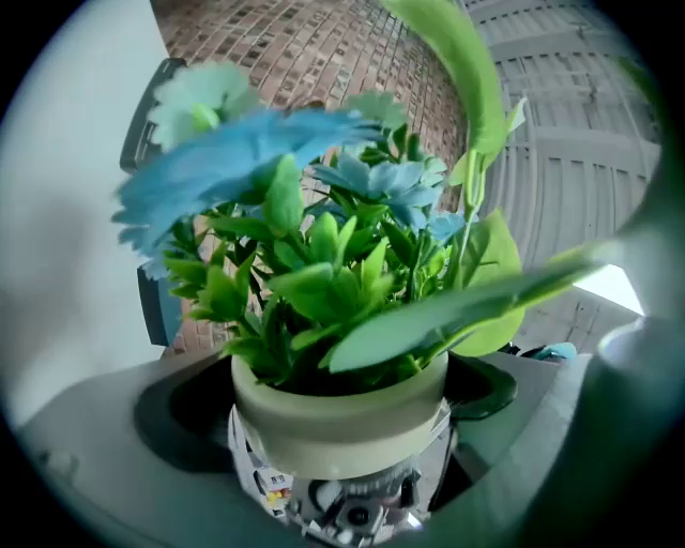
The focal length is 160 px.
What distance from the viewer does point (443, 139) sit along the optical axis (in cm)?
80.9

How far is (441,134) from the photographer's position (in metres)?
0.787

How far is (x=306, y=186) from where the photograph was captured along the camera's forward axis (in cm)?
53.2
